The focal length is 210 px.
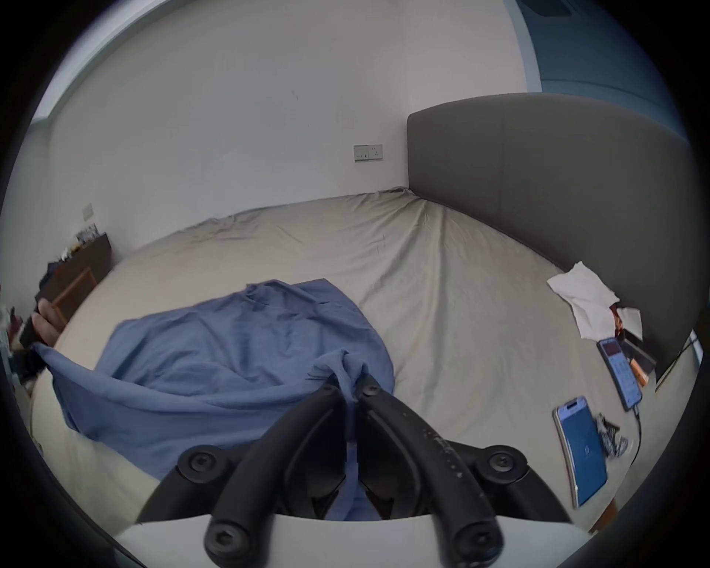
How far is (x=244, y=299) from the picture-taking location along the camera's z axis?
348 mm

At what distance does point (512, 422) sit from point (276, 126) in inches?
54.83

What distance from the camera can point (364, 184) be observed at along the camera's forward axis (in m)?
1.188

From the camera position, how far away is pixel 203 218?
1034 mm

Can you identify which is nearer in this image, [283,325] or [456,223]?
[283,325]

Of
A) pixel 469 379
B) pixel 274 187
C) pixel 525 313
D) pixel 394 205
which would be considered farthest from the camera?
pixel 274 187

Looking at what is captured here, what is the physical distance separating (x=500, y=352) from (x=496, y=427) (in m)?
0.116

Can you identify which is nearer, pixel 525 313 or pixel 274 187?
pixel 525 313

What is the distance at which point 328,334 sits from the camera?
29.9 centimetres

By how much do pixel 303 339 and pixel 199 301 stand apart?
297 mm

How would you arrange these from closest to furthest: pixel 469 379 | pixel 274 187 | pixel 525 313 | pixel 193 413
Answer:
pixel 193 413, pixel 469 379, pixel 525 313, pixel 274 187

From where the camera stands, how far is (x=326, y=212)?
2.891ft

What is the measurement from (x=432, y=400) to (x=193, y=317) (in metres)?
0.433

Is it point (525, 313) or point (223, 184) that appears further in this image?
point (223, 184)

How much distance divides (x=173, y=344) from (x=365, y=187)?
122.7 centimetres

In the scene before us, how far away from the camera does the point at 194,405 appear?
0.549 feet

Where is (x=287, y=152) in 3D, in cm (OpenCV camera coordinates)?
(-37.4, -73.6, 98.2)

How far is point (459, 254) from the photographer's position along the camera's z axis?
1.612 ft

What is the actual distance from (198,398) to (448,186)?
1065mm

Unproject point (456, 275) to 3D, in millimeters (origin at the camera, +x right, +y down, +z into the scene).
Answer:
(216, -19, 415)

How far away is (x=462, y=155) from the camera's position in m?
0.670

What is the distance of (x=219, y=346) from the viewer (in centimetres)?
27.5

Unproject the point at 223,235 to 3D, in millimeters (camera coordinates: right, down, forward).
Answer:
(-565, -211, 771)
